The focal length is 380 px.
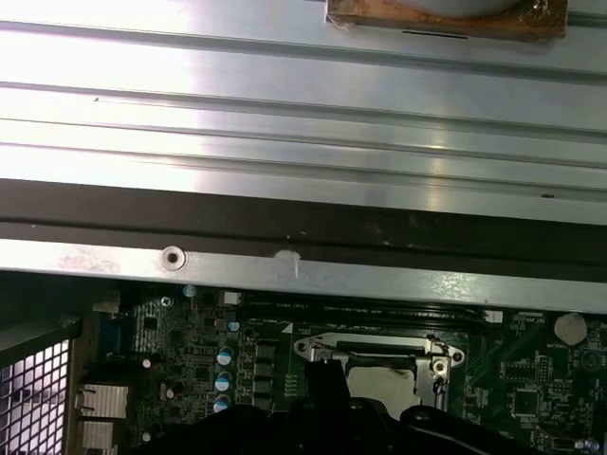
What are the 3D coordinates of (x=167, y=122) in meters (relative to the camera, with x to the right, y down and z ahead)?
(-0.089, -0.072, 0.249)

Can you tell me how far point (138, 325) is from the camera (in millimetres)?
222

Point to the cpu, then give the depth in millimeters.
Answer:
(379,379), 217 millimeters

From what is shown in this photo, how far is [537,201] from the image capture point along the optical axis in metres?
0.26

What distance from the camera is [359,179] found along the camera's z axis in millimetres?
256

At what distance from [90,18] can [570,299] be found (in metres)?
0.30

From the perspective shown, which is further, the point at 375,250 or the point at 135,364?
the point at 135,364

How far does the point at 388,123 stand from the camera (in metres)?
0.25

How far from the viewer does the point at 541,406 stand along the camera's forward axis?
228mm

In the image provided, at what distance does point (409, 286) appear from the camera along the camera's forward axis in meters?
0.08

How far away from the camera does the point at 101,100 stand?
0.809ft

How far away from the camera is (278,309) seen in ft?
0.73

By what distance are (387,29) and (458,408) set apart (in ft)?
0.81

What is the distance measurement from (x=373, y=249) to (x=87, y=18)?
0.27m

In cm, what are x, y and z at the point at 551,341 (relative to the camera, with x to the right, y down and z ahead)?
(15.3, 6.8, 22.8)

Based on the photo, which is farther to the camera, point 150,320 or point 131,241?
point 150,320

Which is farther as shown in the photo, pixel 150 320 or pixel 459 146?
pixel 459 146

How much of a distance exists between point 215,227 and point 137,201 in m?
0.02
